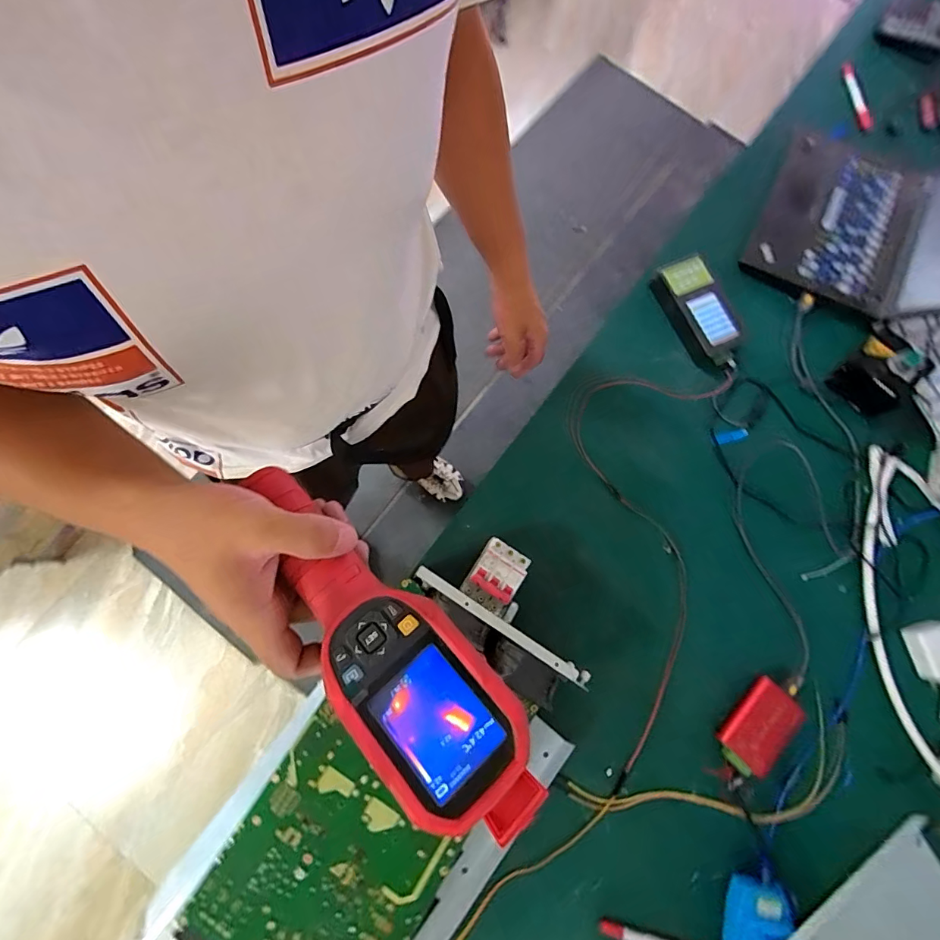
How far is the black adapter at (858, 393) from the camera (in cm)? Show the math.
Endpoints: (840, 365), (895, 408)
Actual size: about 9.8 cm
Apparent size = sqrt((895 - 840)^2 + (408 - 365)^2) = 70 px
Focal length: about 450 px
Depth = focal length * actual size / apparent size = 450 * 9.8 / 70 = 63.0 cm
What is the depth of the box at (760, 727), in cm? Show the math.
Endpoints: (788, 692), (732, 766)
Actual size: about 11.1 cm
Apparent size = sqrt((788 - 732)^2 + (766 - 692)^2) = 93 px
Depth = focal length * actual size / apparent size = 450 * 11.1 / 93 = 53.7 cm
